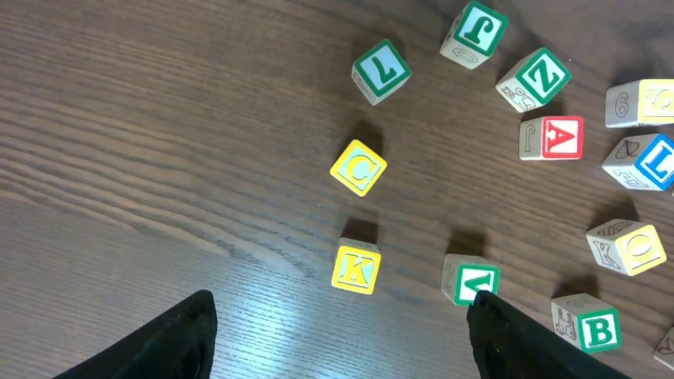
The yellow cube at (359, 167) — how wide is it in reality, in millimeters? 30
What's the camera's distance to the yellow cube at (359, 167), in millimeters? 237
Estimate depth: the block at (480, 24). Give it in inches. 9.2
